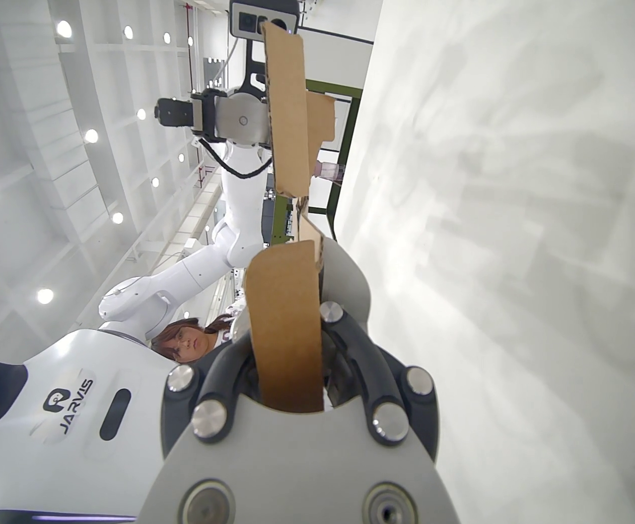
Question: Can you see whether the spot at (352, 225) or the spot at (447, 169) is farther from the camera?
A: the spot at (447, 169) B: the spot at (352, 225)
Answer: B

Question: Compared with the spot at (316, 450), is the spot at (182, 26) closer to the camera?
A: No B: Yes
Answer: A

Question: Under 400 millimeters from the camera, the spot at (496, 142)?
A: No B: Yes
Answer: B

